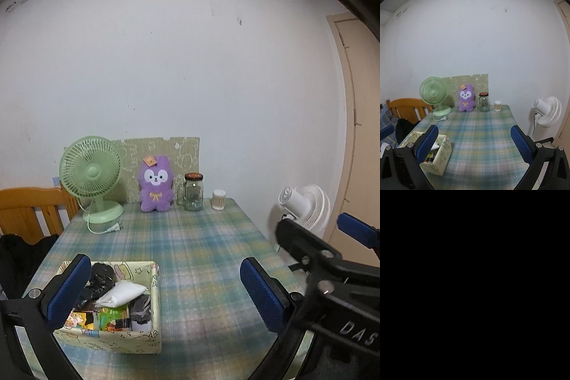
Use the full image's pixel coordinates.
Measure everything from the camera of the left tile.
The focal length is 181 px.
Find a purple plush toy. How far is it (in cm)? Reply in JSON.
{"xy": [155, 189], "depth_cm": 68.0}
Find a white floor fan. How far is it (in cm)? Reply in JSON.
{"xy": [305, 206], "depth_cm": 64.1}
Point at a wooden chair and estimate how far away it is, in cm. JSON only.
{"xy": [22, 214], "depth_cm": 76.2}
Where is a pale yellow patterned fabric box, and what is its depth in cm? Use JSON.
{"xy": [133, 340], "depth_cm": 19.5}
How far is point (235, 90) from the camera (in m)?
0.612
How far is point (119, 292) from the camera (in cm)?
25.7
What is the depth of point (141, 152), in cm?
71.6
